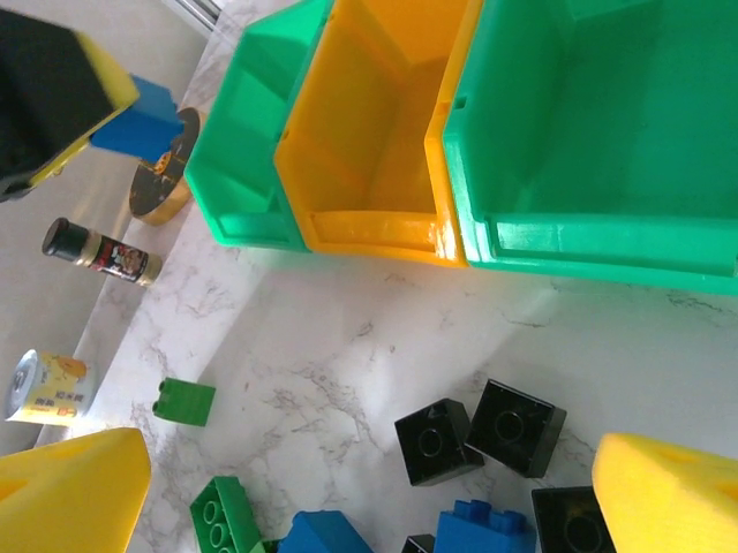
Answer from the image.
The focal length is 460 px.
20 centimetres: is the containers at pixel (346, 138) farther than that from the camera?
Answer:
Yes.
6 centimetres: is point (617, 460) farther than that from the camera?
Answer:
Yes.
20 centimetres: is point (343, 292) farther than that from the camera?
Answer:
Yes.
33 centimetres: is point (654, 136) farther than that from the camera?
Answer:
No.
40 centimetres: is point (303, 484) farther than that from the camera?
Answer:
No.
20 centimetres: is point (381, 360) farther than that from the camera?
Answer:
Yes.
